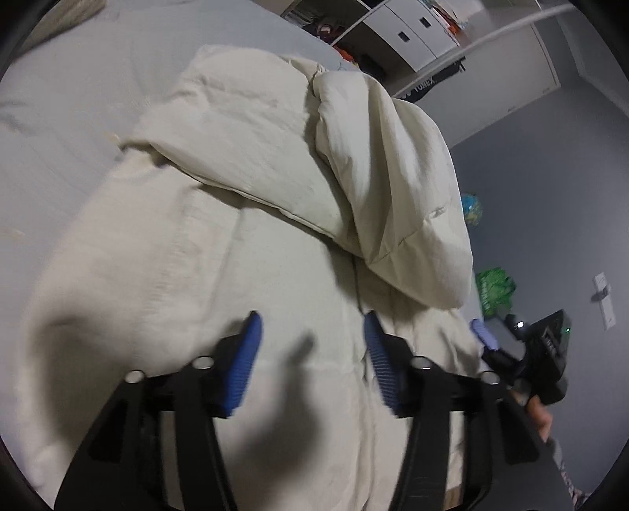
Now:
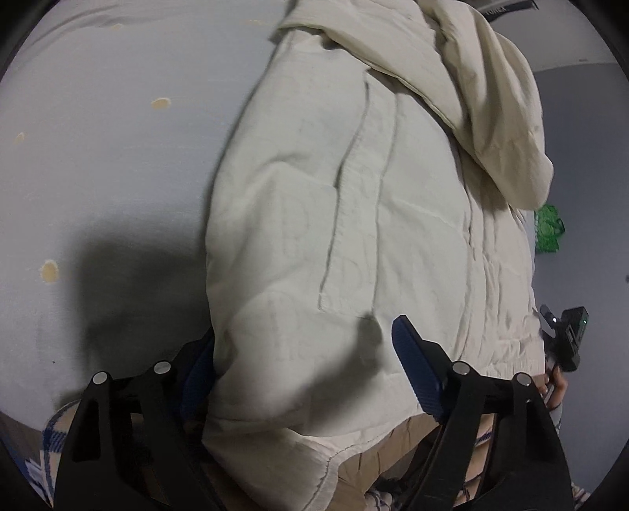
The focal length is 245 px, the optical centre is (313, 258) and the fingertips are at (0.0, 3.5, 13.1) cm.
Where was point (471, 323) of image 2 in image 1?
[376, 468]
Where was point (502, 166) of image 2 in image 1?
[397, 272]
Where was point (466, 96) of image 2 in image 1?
[345, 190]
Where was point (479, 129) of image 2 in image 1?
[364, 229]
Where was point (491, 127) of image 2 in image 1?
[383, 223]
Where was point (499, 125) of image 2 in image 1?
[389, 220]
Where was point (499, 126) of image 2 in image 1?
[390, 221]
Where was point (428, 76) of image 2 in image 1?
[278, 178]
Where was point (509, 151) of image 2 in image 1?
[401, 253]
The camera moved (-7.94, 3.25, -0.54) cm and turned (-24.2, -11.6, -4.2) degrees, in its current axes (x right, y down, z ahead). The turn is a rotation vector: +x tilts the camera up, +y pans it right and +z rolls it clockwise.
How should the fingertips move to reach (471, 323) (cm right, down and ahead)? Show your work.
In image 1: (376, 468)
Lens distortion: too large to triangulate
Estimated depth: about 20.1 cm
Right of the camera: about 15.9 cm
Down from the camera: about 6.6 cm
From the fingertips = (right, down, depth) - fingertips = (15.9, 6.6, 20.1) - (0.0, 3.5, 13.1) = (15.9, 3.1, 7.0) cm
Would closing now pinch that exact spot? no
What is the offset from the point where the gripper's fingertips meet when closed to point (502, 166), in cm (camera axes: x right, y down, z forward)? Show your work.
In image 1: (397, 272)
Lens distortion: too large to triangulate
Estimated depth: about 18.9 cm
Right of the camera: about 20.3 cm
Down from the camera: about -9.9 cm
From the fingertips = (right, down, depth) - fingertips = (20.3, -9.9, 18.9) - (0.0, 3.5, 13.1) = (20.3, -13.4, 5.8) cm
Would closing now pinch that exact spot? no
